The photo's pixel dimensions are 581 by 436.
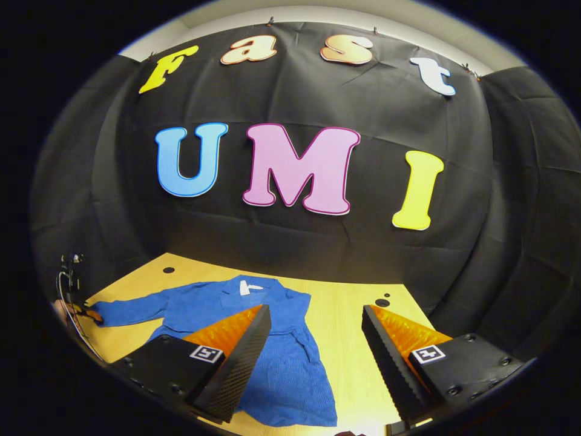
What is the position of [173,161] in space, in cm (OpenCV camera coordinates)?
(-48.5, -26.0, 65.7)

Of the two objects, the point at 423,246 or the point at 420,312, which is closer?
the point at 420,312

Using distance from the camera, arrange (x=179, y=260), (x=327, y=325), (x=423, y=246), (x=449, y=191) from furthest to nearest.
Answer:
(x=179, y=260)
(x=423, y=246)
(x=449, y=191)
(x=327, y=325)

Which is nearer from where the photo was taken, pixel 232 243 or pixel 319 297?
pixel 319 297

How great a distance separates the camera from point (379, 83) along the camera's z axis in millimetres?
508

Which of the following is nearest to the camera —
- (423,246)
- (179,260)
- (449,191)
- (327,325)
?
(327,325)

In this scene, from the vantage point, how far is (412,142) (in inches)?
21.81

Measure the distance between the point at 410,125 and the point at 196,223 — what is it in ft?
3.154

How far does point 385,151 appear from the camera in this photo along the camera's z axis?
0.578 metres

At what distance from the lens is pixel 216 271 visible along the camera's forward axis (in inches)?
30.44

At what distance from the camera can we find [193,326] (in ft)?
1.357

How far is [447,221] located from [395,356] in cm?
81.1

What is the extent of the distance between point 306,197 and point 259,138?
0.288 metres

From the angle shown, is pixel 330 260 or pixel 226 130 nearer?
pixel 226 130

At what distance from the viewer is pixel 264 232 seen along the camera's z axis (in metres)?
0.728

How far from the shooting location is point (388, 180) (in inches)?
23.83

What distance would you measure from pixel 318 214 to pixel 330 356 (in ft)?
1.708

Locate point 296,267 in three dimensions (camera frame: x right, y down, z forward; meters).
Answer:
(0.021, 0.227, 0.764)

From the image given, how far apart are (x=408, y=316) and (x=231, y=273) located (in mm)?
732

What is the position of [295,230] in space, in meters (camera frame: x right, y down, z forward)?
(0.016, 0.052, 0.708)

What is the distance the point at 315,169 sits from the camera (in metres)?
0.624

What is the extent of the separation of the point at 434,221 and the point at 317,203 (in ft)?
1.604

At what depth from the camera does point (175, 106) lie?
0.582m
